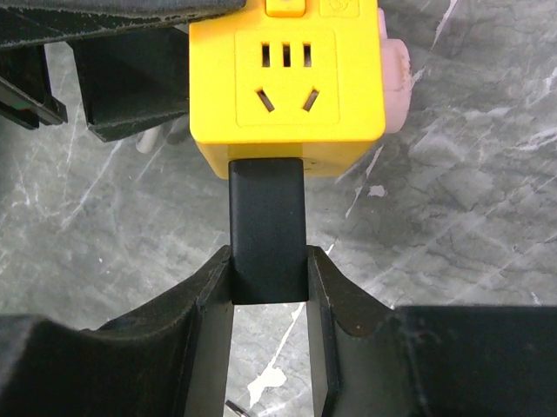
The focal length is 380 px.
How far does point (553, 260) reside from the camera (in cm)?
16.2

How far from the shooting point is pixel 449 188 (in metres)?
0.179

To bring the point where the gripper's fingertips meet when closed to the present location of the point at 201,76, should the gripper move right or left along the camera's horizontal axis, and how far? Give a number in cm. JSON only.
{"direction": "left", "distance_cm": 2.1}

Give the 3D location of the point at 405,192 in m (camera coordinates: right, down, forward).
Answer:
(0.064, -0.008, 0.188)

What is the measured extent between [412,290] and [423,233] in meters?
0.030

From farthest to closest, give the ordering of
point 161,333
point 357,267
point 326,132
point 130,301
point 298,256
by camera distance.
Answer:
point 130,301, point 357,267, point 298,256, point 326,132, point 161,333

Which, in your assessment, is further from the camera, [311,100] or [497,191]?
[497,191]

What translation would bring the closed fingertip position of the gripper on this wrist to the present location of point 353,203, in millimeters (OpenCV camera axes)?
(42, -21, 50)

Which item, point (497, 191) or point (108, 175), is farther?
point (108, 175)

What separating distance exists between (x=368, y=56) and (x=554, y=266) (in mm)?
129

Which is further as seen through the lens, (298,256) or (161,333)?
(298,256)

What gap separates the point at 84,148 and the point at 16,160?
83mm

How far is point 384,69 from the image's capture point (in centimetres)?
12.5

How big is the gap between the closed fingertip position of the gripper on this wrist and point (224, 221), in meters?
0.091

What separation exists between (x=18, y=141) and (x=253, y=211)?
0.284m

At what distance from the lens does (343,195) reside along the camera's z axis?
20.1cm

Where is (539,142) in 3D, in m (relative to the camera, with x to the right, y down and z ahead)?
(0.115, -0.029, 0.162)

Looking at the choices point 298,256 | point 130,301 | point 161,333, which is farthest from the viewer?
point 130,301

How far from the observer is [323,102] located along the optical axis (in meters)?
0.112

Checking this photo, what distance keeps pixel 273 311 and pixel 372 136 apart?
14.2 cm

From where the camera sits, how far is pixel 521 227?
16.7 centimetres

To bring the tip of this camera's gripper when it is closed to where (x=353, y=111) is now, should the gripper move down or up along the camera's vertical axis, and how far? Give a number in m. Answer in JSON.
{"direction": "up", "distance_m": 0.047}

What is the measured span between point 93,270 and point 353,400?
0.890 feet

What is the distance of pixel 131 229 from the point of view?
26.8cm

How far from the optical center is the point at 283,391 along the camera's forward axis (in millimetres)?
222

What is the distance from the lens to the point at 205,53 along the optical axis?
11.4 cm

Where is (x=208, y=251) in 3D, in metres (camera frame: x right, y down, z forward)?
(-0.044, 0.027, 0.241)
